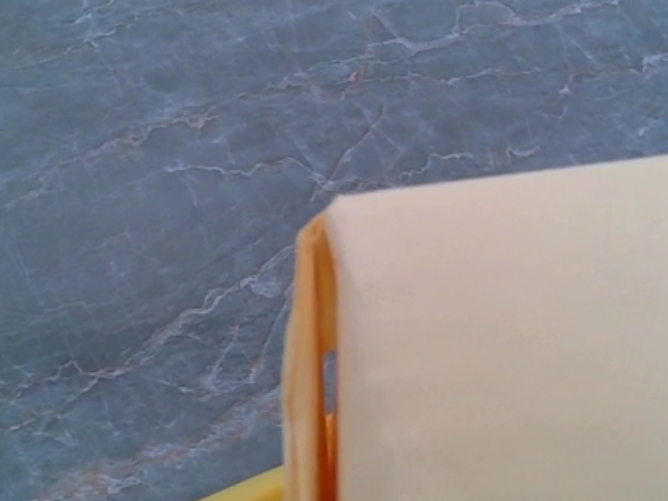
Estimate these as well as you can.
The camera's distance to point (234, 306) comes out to 21.1 centimeters.
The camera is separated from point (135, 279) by 20.8 centimeters.
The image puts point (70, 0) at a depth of 24.8 centimeters.
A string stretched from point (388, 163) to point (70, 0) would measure 14.2 centimeters.
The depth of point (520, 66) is 28.0 centimeters.
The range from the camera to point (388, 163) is 24.6 centimeters.
